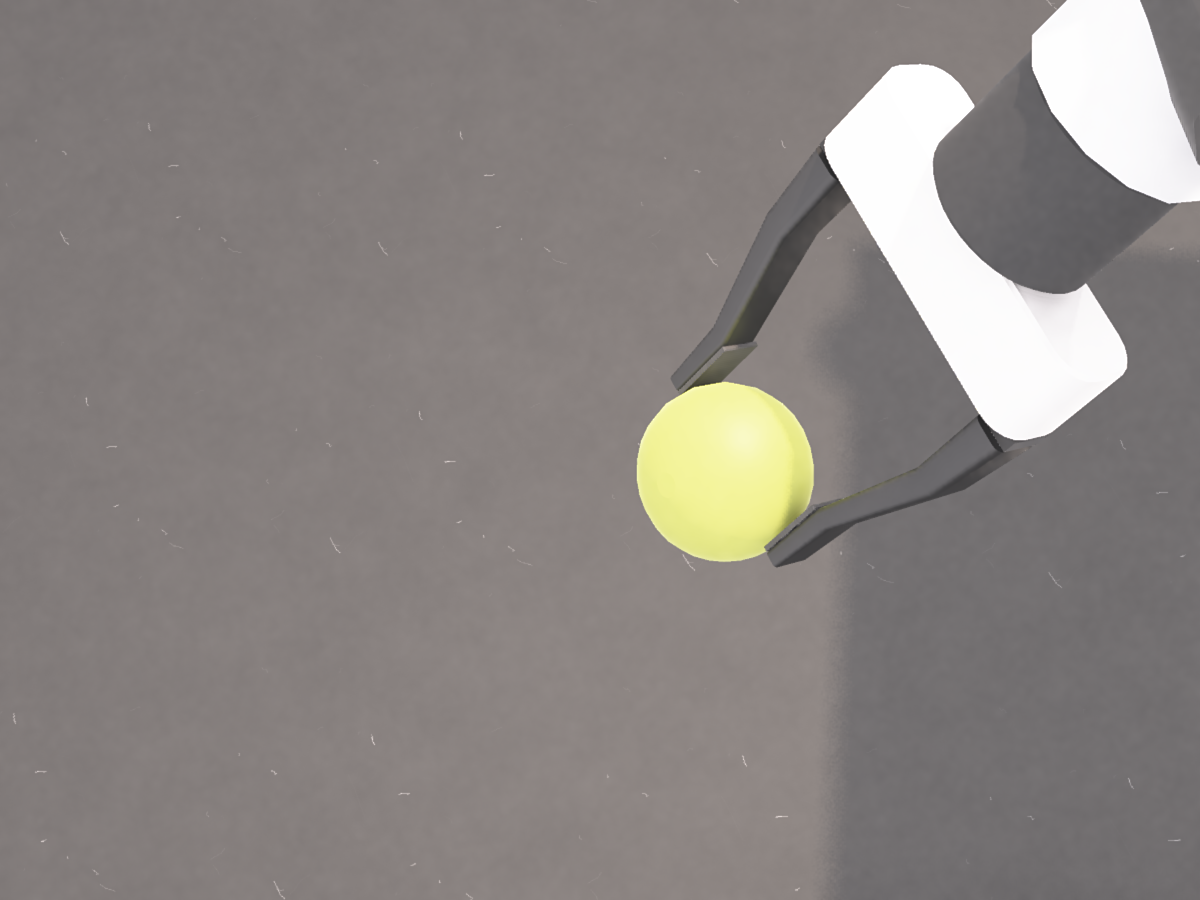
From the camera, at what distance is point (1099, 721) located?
1831 mm

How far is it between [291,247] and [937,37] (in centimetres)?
66.6

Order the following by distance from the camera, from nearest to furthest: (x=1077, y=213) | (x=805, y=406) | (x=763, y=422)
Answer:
(x=1077, y=213)
(x=763, y=422)
(x=805, y=406)

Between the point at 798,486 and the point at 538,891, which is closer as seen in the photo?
the point at 798,486

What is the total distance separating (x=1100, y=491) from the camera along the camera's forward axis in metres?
1.931

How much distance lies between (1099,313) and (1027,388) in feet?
0.124

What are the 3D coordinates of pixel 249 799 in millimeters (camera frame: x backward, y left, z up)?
(-1856, 294, -293)

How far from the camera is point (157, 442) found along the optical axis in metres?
2.029

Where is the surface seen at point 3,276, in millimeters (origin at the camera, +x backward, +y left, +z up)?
(-2130, 575, 167)

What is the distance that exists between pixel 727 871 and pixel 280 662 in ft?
1.406

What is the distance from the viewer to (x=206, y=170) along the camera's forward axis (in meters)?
2.172

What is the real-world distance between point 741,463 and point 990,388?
0.357 ft

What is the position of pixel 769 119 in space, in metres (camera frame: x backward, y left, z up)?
(-2.149, -0.165, 0.321)

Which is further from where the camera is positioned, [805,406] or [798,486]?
[805,406]

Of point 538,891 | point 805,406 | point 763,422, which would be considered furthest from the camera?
point 805,406

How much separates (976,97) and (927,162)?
4.915 ft

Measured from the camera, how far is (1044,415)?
681 millimetres

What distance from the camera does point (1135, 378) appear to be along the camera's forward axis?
1.982 metres

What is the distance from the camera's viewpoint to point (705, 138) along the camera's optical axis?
2.144m

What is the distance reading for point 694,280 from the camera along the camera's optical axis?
206.7 centimetres

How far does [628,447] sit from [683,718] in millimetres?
265

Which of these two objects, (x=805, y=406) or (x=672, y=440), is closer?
(x=672, y=440)

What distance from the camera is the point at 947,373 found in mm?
1999
